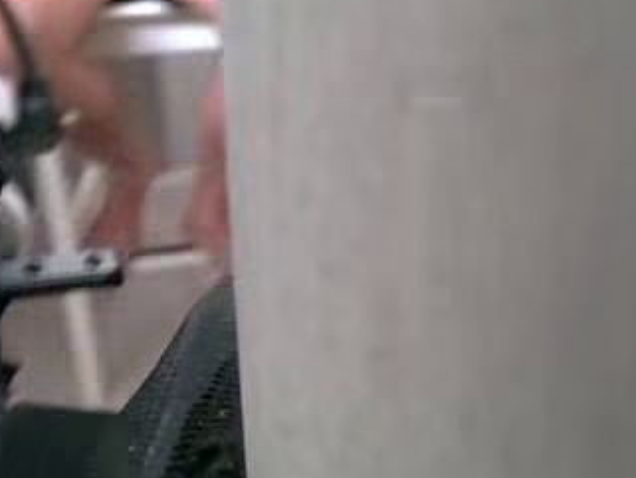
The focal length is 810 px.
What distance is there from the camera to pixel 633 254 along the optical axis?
0.049 meters

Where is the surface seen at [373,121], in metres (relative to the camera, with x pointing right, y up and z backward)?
(0.004, 0.007, -0.050)

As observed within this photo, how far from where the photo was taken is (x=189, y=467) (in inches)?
2.58

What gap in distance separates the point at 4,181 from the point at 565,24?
0.844 feet

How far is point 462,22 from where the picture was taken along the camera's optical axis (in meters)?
0.045

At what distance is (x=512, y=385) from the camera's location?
5.4cm

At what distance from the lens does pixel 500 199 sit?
49 millimetres

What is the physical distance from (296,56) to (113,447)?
0.037m

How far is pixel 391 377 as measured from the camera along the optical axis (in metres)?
0.056

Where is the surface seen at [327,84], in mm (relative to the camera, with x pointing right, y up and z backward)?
(1, 10, -51)

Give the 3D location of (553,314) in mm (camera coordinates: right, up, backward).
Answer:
(15, -5, -51)

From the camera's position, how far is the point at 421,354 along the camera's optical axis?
5.5 cm

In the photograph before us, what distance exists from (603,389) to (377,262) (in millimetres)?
17

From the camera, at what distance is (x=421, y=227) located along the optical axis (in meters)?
0.052

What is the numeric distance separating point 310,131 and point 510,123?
1.4cm

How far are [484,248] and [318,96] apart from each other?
1.5cm

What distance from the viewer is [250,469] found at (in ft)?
0.203
